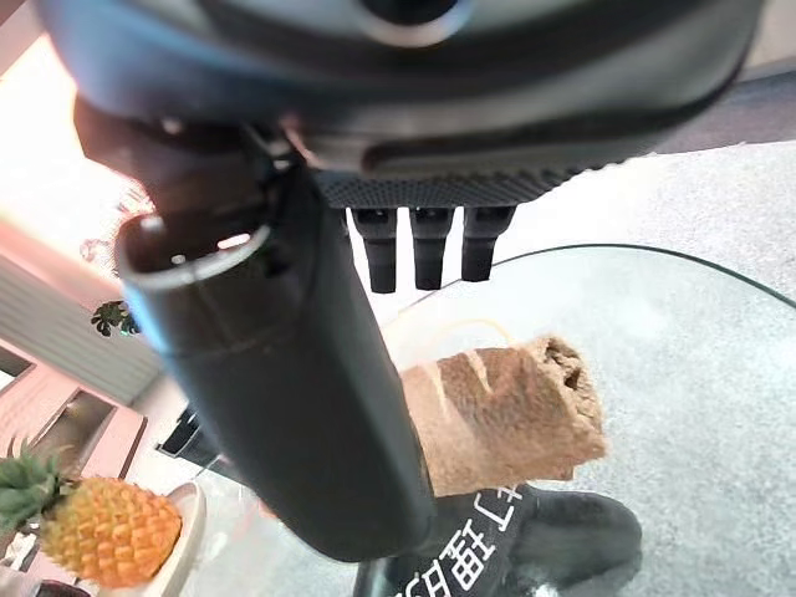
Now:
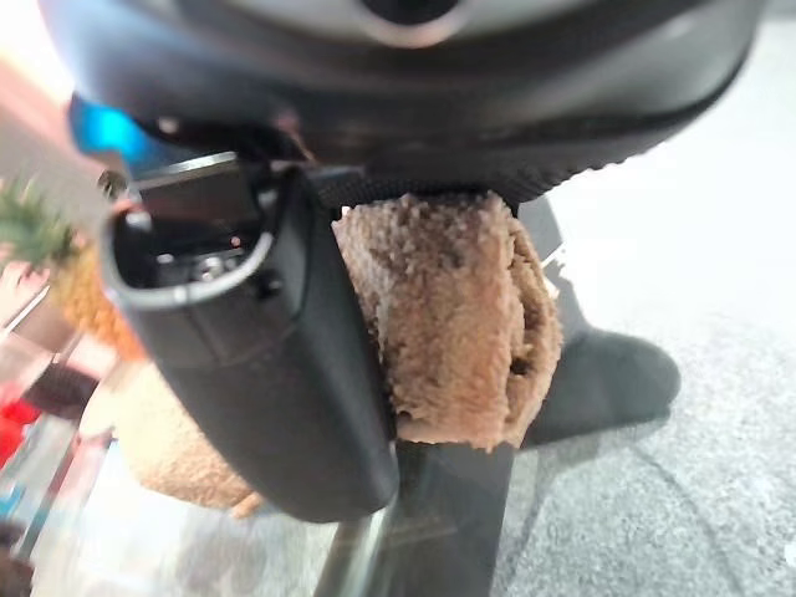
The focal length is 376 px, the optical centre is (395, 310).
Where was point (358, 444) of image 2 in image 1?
on the gripper
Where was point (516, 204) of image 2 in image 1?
on the gripper
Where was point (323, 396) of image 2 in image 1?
on the gripper
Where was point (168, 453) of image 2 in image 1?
out of view
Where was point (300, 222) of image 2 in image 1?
on the gripper
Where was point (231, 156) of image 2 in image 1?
on the gripper
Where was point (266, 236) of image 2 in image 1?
moved
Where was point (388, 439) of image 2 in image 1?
on the gripper
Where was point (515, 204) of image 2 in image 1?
on the gripper
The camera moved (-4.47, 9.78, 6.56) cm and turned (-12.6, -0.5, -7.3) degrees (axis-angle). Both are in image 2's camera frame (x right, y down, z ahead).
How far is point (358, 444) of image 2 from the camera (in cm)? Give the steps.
Match in image 1: it moves with the camera, so can't triangulate
Depth by eye ≈ 7.3 cm
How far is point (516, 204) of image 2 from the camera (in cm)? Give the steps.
Match in image 1: it moves with the camera, so can't triangulate
Depth by eye ≈ 7.2 cm
